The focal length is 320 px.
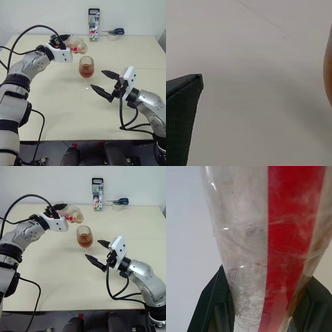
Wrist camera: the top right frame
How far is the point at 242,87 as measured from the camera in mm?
407

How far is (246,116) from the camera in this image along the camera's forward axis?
36.1 centimetres

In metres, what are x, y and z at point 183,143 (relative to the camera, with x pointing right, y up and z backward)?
(-0.017, -0.016, -0.087)

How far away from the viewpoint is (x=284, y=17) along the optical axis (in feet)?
1.94

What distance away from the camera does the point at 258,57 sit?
1.536ft

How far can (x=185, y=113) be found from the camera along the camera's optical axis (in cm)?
9.0

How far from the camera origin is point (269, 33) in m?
0.54

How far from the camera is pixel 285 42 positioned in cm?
50.6

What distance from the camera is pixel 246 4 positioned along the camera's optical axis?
2.140 feet

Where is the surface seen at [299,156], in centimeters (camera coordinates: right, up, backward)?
(4.9, -7.0, -30.9)

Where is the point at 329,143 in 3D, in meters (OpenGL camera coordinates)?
(0.081, -0.060, -0.321)

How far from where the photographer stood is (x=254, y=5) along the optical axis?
64.7 cm
